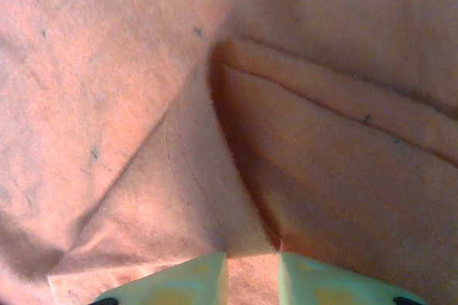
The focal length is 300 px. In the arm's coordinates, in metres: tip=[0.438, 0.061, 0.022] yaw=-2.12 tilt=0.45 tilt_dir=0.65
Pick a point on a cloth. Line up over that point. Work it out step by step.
Cloth: at (330, 139)
Going straight down, the gripper lands at: (260, 254)
Offset right in the picture ≈ 0.019 m
Offset up in the picture ≈ 0.040 m
Picture right, in the arm's axes = (cos(yaw), sin(yaw)) = (cos(-2.12), sin(-2.12)) = (-0.522, -0.853)
Picture up, in the arm's axes = (-sin(yaw), cos(yaw)) = (0.853, -0.522)
Move = offset right × picture right + offset up × picture up = 0.019 × (-0.522, -0.853) + 0.040 × (0.853, -0.522) = (0.024, -0.037) m
New position = tip + move = (0.438, 0.061) + (0.024, -0.037) = (0.462, 0.024) m
Length of the move = √(0.024² + (-0.037)²) = 0.044 m
Lined up to begin with (within 0.02 m)? 0.044 ≥ 0.02, so no
